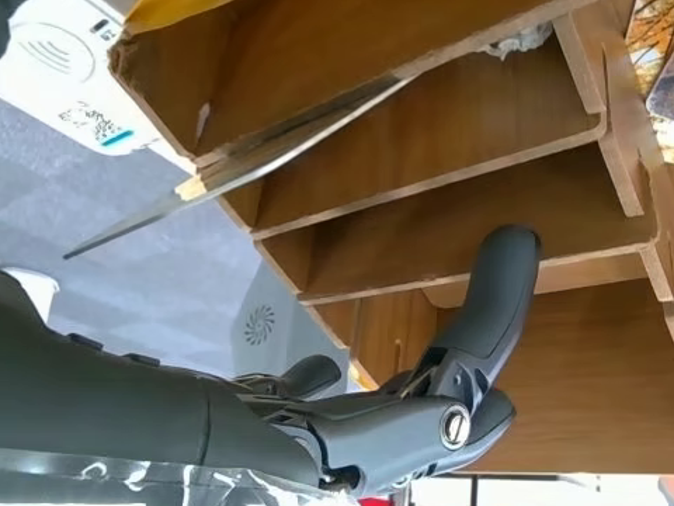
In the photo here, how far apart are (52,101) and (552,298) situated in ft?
0.650

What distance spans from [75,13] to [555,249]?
0.159 m

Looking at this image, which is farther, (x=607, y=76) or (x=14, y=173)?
(x=14, y=173)

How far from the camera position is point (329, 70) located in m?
0.137

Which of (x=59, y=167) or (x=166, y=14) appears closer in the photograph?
(x=166, y=14)

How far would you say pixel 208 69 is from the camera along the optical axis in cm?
16.9

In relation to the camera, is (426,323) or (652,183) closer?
(652,183)

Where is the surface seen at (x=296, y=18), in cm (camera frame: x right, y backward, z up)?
(-1.0, -15.5, 5.9)

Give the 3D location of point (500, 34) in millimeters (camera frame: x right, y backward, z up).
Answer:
(30, -108, 40)

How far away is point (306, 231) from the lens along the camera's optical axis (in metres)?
0.189

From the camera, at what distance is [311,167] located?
167 mm

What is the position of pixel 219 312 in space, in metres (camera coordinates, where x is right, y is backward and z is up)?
(-0.598, -3.194, -0.311)

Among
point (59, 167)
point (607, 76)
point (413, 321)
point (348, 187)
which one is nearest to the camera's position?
point (607, 76)

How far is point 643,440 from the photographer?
0.170 metres

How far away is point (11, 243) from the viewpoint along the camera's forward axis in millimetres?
2772

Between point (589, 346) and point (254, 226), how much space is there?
11.4 centimetres

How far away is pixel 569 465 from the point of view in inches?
7.15

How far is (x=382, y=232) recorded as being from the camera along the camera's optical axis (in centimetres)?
17.3

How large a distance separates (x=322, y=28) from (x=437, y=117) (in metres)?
0.035

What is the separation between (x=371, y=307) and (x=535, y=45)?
0.109m

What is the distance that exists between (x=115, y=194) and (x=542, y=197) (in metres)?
2.233

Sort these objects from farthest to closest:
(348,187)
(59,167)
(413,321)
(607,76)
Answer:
(59,167)
(413,321)
(348,187)
(607,76)

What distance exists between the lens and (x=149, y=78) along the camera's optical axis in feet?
0.510
